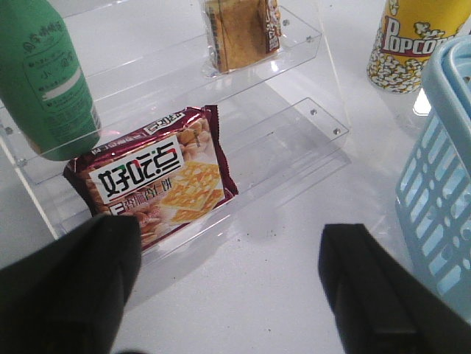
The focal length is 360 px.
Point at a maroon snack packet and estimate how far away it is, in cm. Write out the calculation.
Position in the image: (163, 175)
Endpoints: (91, 213), (221, 148)
Size in pixels = √((221 − 91)² + (213 − 148)²) = 145 px
Actual size ≈ 13.7 cm
Depth = focal length × actual size / size in pixels = 360 × 13.7 / 145 = 34.0 cm
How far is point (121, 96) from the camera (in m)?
0.536
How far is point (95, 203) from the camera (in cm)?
31.3
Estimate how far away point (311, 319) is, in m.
0.350
